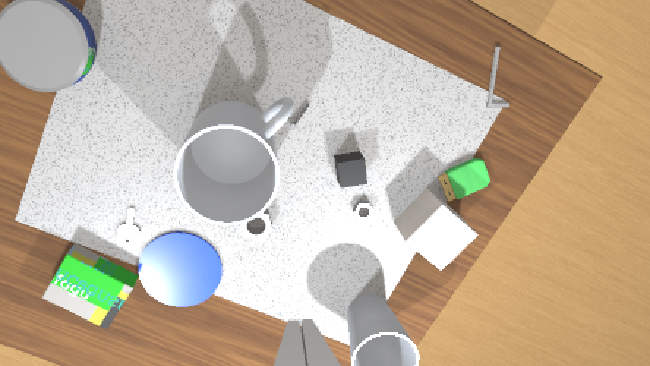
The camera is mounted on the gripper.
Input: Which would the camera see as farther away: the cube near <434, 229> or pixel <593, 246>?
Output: pixel <593, 246>
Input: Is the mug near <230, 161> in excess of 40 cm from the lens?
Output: yes
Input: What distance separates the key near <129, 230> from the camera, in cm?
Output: 56.8
